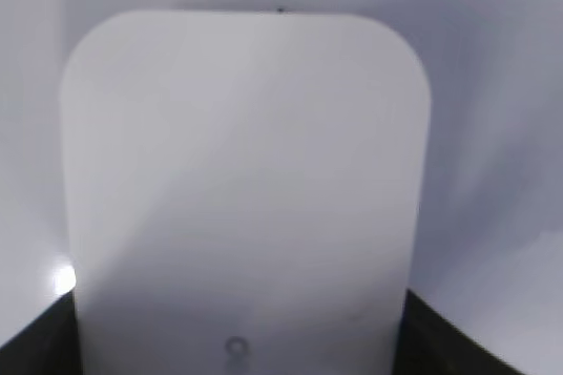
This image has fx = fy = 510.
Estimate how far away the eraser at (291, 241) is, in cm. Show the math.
True size ~ 6.1 cm
Edges: (69, 241), (413, 241)
Apparent size = 413 - 69 = 344 px
Distance = focal length * true size / apparent size = 510 * 6.1 / 344 = 9.0 cm
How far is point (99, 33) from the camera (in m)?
0.082
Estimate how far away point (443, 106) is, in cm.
12.0
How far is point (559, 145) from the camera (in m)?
0.122
